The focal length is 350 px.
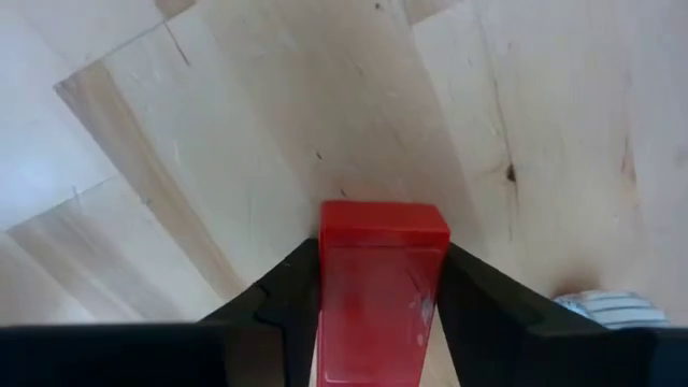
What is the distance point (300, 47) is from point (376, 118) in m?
0.023

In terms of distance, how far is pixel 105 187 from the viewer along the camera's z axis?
0.087 metres

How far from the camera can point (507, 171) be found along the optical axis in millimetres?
91

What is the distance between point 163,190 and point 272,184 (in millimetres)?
27

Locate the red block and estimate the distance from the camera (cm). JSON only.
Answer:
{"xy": [382, 284], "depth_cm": 8.6}

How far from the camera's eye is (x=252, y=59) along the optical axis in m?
0.076

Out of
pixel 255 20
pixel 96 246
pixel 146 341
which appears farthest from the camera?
pixel 96 246

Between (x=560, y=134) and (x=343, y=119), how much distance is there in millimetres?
54

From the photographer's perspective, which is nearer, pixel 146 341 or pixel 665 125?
pixel 146 341

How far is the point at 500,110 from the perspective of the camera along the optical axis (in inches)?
3.29

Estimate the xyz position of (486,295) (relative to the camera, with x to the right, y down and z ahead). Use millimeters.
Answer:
(29, 20, 71)

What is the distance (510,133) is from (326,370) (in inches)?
3.10

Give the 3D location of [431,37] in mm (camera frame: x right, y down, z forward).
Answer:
(19, -35, 76)

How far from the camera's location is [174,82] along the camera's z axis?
77mm

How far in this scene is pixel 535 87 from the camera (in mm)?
82

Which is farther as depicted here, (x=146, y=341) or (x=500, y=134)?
(x=500, y=134)

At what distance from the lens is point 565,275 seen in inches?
4.17

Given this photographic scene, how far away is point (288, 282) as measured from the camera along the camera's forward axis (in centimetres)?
7.6
